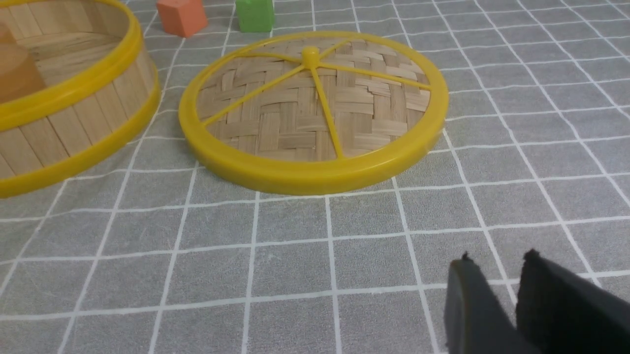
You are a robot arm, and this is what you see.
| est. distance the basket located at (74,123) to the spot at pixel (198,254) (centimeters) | 14.1 |
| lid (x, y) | (304,112) |
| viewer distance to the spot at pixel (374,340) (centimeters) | 23.3 |
